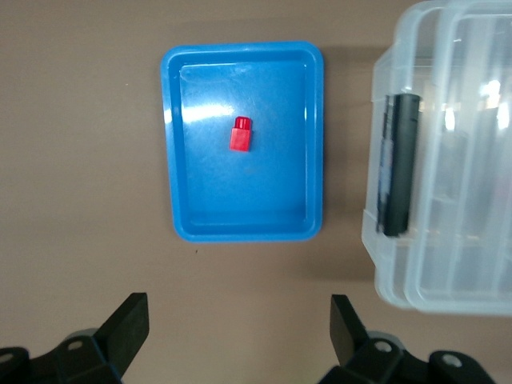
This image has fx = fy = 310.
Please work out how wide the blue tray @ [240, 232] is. 27 cm or so.
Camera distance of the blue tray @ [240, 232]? Maybe 57 cm.
